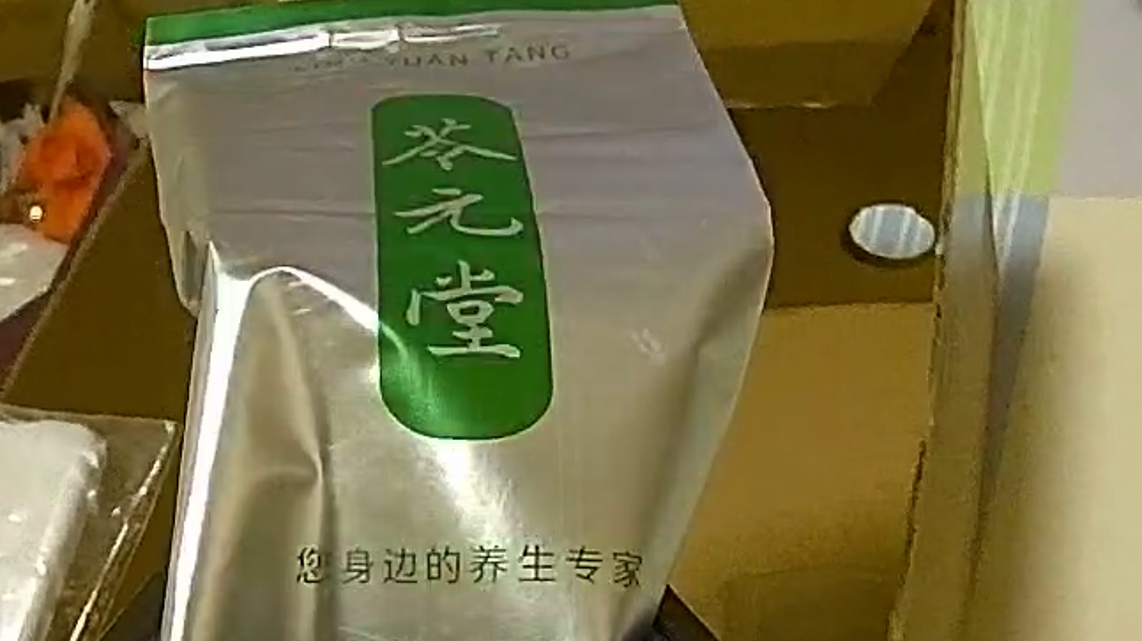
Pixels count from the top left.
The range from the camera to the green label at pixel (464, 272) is 12 cm.
